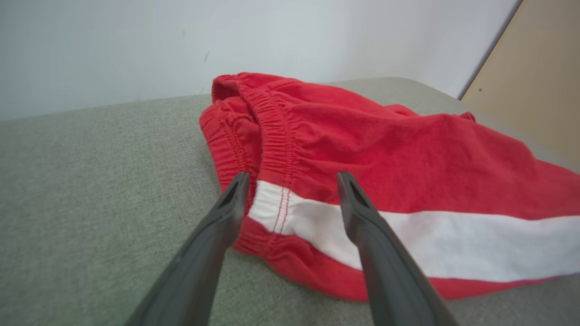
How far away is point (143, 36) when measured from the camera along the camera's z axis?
1.060 feet

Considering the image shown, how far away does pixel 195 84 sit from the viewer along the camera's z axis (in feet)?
1.33

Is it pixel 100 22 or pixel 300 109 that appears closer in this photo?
pixel 300 109

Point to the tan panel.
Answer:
[534, 81]

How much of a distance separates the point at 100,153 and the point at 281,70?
402mm

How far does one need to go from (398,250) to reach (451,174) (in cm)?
9.1

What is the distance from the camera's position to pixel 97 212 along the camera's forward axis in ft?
0.35

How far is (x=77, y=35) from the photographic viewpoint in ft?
0.92

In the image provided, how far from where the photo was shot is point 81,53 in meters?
0.29

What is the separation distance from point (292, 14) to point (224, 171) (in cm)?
41.4

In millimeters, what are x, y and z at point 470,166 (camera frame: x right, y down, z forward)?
(105, 6, 125)

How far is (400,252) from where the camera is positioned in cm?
6.2

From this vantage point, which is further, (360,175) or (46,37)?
(46,37)

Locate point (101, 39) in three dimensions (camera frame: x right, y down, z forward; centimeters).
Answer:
(-26.2, -16.5, 29.7)

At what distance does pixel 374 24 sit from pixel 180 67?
462 millimetres

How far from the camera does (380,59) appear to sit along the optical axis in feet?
2.04

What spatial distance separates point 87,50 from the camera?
0.29 meters
